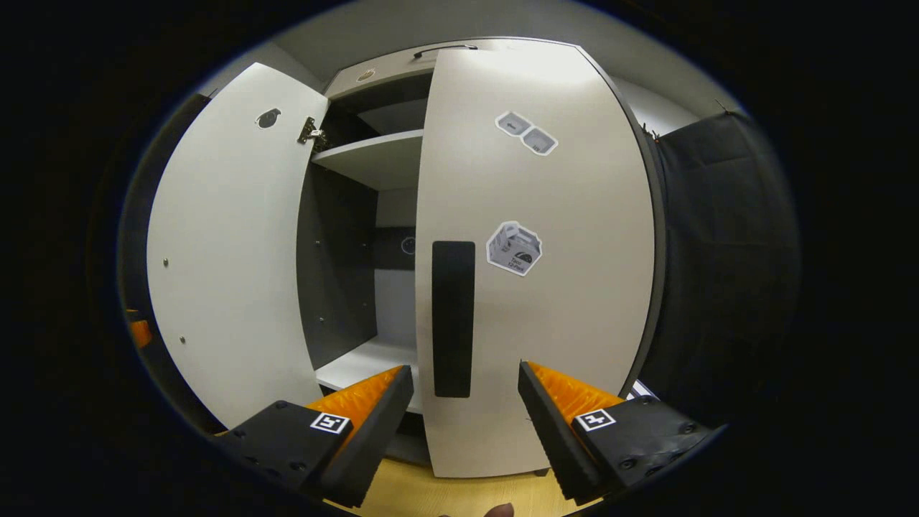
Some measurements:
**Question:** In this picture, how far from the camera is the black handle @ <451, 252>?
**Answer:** About 159 millimeters.

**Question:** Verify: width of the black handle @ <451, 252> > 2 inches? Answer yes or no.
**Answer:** No.

